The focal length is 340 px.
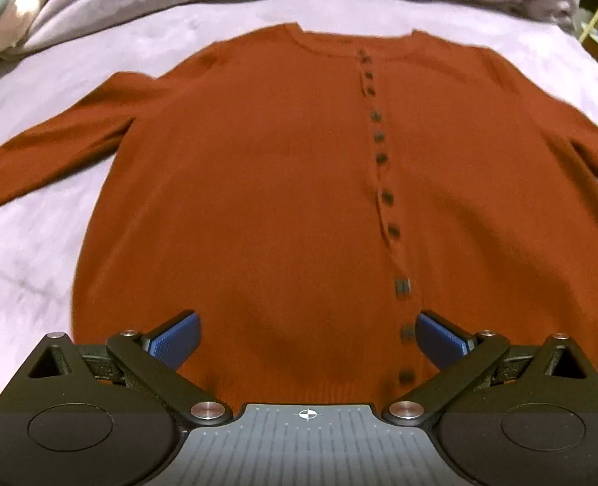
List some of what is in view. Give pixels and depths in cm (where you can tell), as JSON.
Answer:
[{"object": "cardigan", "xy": [260, 213], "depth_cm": 24.6}, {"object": "button placket", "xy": [384, 185], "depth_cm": 25.6}, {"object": "plush toy", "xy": [4, 10]}, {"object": "lilac bedspread", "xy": [36, 275], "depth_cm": 23.7}]

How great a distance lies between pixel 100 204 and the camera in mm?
251

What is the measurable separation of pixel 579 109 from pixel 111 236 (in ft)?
1.98

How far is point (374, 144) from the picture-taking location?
281 millimetres

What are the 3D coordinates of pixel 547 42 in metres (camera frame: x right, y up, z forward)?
(0.494, 0.395, 0.438)

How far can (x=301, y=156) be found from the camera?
0.27 meters

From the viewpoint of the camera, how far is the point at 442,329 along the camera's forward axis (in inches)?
4.37

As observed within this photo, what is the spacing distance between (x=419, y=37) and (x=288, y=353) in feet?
1.45

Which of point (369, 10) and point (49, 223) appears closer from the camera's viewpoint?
point (49, 223)

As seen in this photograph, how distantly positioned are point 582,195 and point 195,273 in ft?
1.18

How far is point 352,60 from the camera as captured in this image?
359 mm

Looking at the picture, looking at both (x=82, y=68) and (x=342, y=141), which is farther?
(x=82, y=68)

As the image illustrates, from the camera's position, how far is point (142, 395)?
2.47 inches

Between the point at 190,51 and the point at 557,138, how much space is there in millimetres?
489

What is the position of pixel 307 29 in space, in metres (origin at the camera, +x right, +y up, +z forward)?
(0.011, 0.310, 0.421)

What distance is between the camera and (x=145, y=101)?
1.094 ft

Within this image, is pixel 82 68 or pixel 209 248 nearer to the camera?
pixel 209 248

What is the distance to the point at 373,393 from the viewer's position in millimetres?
189
